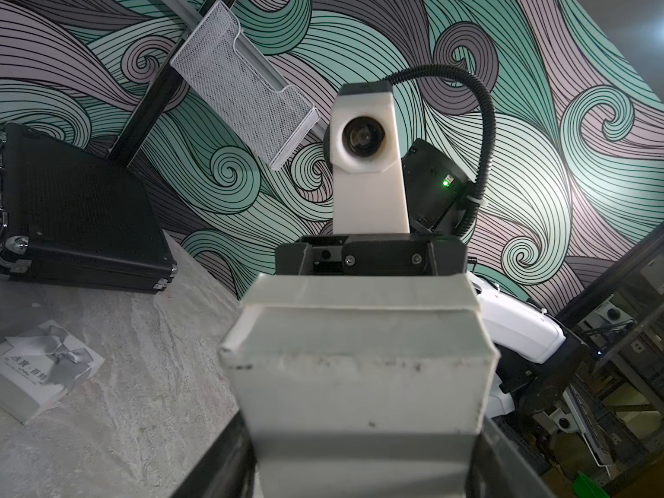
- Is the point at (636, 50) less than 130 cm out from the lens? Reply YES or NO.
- YES
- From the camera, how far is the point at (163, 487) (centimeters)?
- approximately 35.1 cm
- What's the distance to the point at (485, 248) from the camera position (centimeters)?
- approximately 65.3 cm
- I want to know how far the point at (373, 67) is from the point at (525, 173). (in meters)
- approximately 0.402 m
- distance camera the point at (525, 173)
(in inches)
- approximately 24.1 in
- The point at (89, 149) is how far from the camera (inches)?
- approximately 26.9 in
